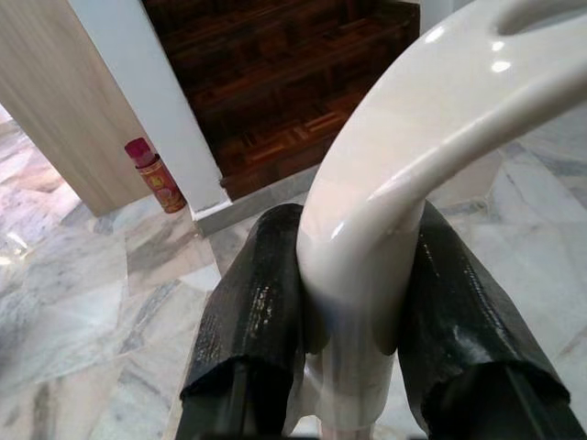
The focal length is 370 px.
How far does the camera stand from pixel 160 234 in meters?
1.443

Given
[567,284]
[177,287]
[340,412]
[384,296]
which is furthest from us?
[177,287]

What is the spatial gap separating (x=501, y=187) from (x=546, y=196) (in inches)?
4.75

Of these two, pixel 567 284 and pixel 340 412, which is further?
pixel 567 284

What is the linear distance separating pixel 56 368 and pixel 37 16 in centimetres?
109.8

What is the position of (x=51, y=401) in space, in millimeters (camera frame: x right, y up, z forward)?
(-649, -507, 1018)

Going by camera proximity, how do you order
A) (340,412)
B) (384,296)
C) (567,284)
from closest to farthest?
(384,296) < (340,412) < (567,284)

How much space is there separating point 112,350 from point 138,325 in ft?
0.313

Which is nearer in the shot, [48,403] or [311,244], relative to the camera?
[311,244]

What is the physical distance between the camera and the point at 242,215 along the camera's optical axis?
4.433ft

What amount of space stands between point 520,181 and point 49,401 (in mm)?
1504

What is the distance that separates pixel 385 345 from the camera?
0.240 ft

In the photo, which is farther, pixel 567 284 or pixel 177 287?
pixel 177 287

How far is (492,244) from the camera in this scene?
3.303ft

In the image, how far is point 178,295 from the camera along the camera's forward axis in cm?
118.0

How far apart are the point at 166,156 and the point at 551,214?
1122mm

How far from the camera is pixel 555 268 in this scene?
2.998ft

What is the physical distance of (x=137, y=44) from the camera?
0.949m

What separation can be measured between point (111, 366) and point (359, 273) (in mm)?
1193

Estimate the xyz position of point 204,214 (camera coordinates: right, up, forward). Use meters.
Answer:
(-0.302, 0.002, 1.298)

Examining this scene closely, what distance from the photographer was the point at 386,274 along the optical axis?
0.060 metres

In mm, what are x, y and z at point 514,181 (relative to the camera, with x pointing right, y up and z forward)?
(693, 104, 1155)

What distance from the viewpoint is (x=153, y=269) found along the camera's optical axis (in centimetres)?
130.0
